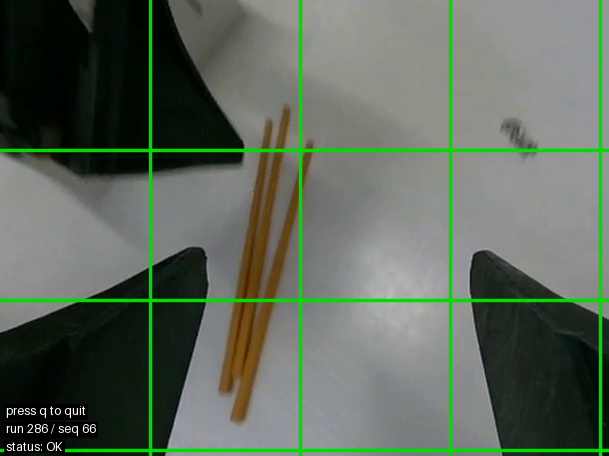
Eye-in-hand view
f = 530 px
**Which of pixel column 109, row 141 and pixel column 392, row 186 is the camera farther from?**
pixel column 392, row 186

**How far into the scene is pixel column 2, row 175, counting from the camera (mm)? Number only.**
441

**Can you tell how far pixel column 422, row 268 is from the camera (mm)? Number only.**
321

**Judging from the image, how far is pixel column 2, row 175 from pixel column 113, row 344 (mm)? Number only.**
406

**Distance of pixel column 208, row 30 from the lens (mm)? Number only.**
400

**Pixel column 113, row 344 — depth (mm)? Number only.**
97

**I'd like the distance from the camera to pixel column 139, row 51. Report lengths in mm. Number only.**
203

